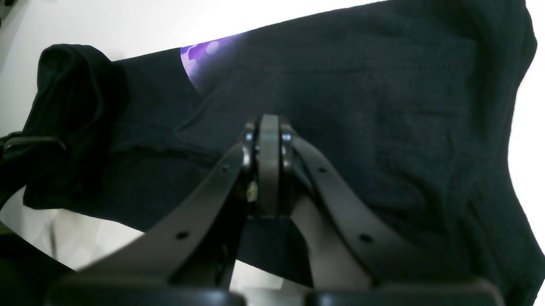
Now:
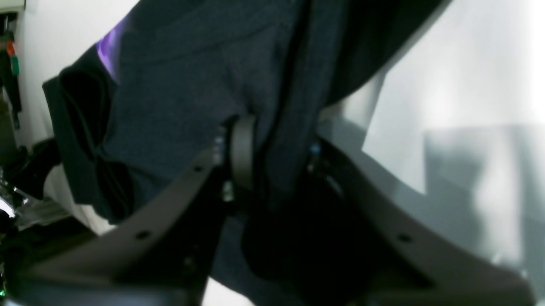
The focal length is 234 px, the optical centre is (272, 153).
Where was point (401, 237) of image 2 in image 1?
on the gripper
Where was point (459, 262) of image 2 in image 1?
on the gripper
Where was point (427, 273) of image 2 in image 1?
on the gripper
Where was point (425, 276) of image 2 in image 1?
on the gripper
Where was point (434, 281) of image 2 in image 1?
on the gripper
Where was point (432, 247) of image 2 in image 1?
on the gripper
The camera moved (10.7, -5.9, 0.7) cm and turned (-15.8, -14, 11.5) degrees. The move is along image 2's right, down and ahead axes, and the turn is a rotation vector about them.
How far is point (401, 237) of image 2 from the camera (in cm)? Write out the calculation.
In image 1: it moves with the camera, so can't triangulate
Estimated depth ≈ 5.7 cm
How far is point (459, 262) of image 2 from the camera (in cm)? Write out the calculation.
In image 1: it moves with the camera, so can't triangulate
Estimated depth ≈ 4.9 cm
